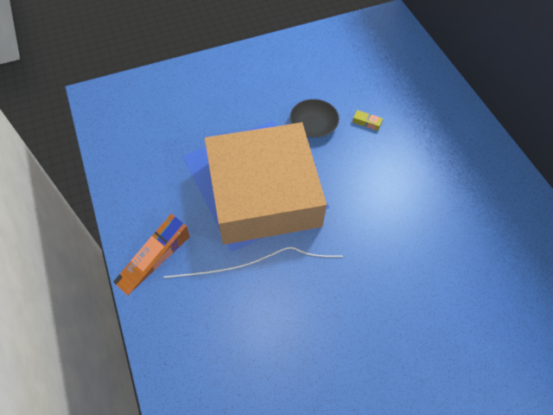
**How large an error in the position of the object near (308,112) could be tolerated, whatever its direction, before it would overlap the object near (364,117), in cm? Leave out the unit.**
3.4

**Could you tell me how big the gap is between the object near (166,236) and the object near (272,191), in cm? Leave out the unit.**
6.2

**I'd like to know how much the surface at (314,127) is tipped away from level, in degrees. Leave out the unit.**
0

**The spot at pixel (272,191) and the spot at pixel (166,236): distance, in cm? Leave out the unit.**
22.4

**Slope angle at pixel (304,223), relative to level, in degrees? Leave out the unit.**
90

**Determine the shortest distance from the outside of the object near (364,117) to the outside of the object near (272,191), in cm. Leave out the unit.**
14.5

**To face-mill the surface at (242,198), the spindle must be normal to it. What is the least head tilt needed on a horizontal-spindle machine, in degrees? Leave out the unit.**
90

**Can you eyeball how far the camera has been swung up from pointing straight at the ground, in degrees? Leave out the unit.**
30

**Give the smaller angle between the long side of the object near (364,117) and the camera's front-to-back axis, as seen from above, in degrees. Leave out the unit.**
67

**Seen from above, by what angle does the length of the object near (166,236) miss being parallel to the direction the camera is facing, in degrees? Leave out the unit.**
40

